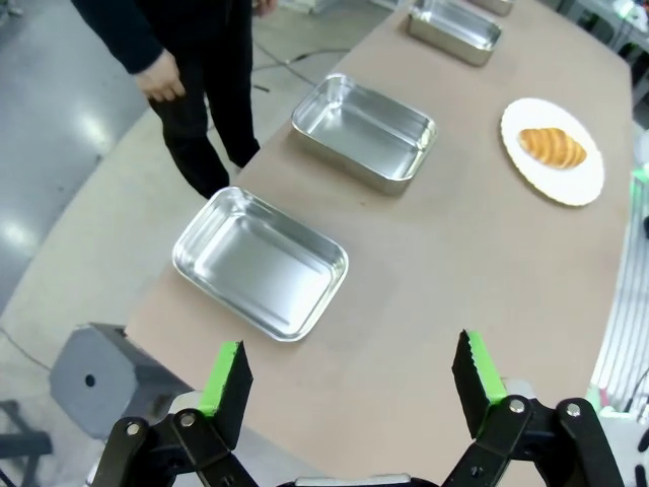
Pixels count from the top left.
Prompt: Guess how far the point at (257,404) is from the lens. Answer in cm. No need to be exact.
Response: About 40 cm.

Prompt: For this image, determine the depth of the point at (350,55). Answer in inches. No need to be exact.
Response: About 24 in.

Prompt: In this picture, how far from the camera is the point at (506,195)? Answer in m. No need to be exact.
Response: About 0.51 m.

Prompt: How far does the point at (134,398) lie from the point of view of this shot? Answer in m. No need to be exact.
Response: About 0.83 m.

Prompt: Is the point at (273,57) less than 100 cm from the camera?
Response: No.

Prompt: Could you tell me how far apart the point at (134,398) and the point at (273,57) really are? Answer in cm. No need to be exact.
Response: About 171 cm.

